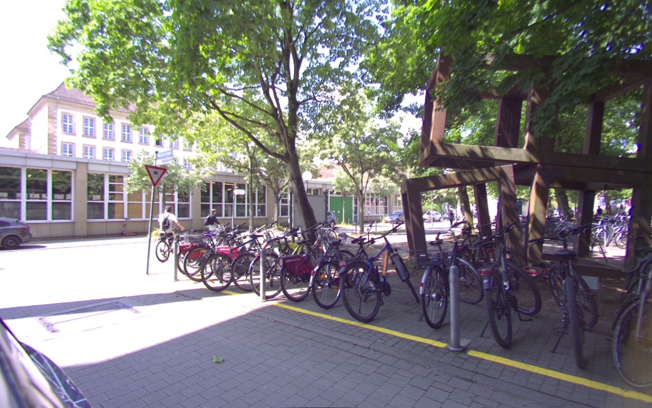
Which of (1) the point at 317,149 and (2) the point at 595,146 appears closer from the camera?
(2) the point at 595,146

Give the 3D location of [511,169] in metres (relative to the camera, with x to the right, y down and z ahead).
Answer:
(3.98, -0.67, 7.06)

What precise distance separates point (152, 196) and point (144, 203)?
747mm

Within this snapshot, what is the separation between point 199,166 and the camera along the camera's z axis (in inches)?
585

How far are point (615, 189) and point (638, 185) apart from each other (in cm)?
85

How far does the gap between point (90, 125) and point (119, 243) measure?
2007 inches

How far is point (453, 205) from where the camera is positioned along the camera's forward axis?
7547 cm

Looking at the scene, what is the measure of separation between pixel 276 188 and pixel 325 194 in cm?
1498

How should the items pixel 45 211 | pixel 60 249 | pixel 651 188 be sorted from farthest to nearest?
pixel 45 211 > pixel 60 249 > pixel 651 188

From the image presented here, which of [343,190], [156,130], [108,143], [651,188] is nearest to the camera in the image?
[651,188]

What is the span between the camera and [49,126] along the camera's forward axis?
5109 centimetres

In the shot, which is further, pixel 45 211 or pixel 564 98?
pixel 45 211

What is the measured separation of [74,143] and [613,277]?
65546 mm

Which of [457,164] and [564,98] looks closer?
[564,98]

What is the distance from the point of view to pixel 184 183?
21638 mm

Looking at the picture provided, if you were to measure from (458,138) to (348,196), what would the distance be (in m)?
19.6

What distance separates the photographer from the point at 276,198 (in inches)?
1127

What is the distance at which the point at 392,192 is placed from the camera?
41.6 meters

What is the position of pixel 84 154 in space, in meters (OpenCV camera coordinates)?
(-38.07, -7.55, 54.41)

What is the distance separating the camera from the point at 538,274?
22.9 feet

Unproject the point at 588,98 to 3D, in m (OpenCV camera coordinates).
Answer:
(2.80, -1.06, 3.54)

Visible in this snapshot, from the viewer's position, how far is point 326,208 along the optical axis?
46.5ft

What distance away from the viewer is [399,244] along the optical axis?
16194 mm
